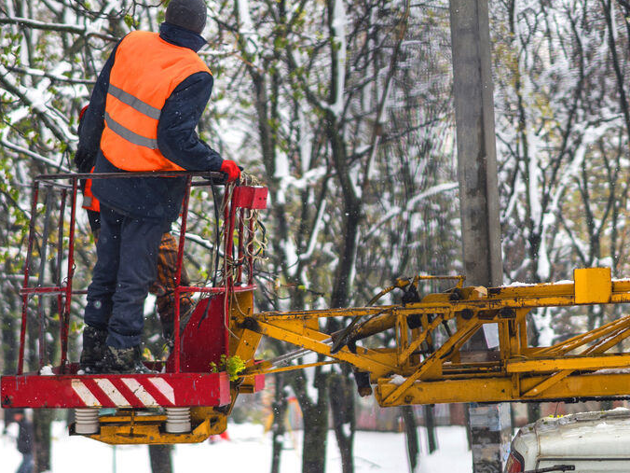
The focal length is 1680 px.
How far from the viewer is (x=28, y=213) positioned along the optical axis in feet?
68.2

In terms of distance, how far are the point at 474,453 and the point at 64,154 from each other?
7659 mm

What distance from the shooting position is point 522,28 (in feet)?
88.0

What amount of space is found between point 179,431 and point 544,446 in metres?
2.08

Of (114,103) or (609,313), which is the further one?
(609,313)

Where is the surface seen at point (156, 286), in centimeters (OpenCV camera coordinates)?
(-97, 31, 1029)

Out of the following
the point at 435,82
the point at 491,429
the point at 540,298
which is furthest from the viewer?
the point at 435,82

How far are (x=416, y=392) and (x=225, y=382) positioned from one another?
101cm

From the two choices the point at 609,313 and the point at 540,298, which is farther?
the point at 609,313

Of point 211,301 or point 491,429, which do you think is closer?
point 211,301

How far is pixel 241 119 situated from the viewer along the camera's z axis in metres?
31.5

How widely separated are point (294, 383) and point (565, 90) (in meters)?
6.57

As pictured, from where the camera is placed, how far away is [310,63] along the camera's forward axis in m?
26.8

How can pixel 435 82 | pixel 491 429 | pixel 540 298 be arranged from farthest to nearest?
pixel 435 82
pixel 491 429
pixel 540 298

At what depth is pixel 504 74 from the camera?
26.8 metres

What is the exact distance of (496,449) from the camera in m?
12.3

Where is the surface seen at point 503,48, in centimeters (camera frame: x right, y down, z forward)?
(300, -299, 2670)

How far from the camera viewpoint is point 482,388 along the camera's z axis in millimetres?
8885

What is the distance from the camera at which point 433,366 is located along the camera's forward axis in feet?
29.8

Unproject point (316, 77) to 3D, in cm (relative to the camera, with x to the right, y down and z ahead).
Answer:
(2, -260, 2760)

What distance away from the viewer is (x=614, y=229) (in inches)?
1121

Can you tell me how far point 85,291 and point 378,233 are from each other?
18.7 meters

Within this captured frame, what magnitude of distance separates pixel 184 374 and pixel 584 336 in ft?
7.78
